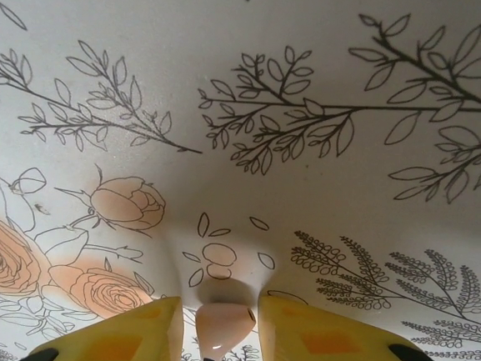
the earbud at pixel (x=223, y=323) real width: 1.5 cm.
